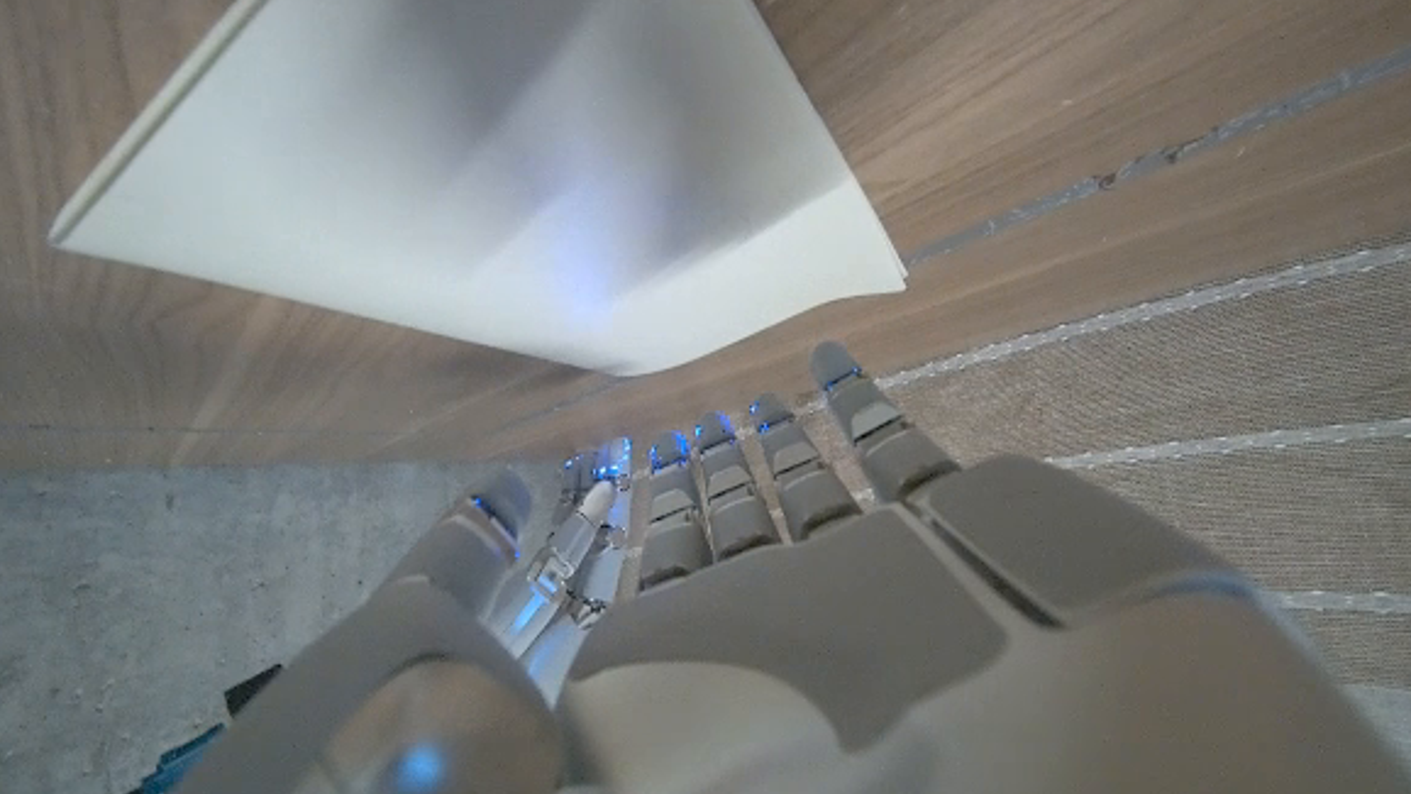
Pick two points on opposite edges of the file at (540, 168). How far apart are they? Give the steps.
True span: about 24.5 cm
Edges: (98, 168), (848, 168)
Apparent span = 848 - 98 = 750 px
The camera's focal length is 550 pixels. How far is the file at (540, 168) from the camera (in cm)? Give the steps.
Distance from the camera = focal length * true span / apparent span = 550 * 24.5 / 750 = 18.0 cm
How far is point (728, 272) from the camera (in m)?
0.294
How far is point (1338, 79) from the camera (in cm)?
19.6
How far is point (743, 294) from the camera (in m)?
0.328
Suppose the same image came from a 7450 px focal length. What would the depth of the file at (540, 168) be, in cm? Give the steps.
Distance from the camera = focal length * true span / apparent span = 7450 * 24.5 / 750 = 243.4 cm
